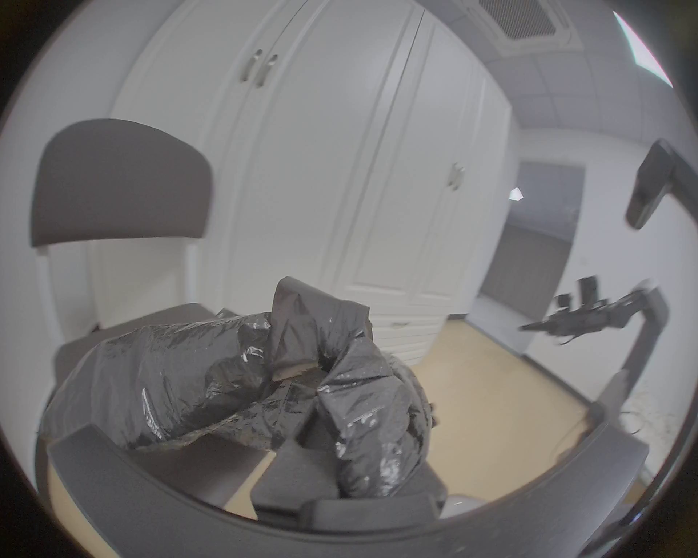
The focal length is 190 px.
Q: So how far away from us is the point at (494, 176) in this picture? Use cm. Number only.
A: 80.0
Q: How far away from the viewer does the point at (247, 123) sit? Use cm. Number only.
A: 34.7
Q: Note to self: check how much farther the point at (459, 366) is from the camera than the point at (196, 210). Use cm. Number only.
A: 90.3
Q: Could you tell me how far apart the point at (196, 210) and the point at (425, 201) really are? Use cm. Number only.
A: 72.9
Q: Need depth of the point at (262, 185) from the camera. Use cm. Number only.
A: 42.9
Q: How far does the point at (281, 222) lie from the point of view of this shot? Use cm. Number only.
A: 48.6
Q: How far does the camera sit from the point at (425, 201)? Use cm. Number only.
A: 66.3
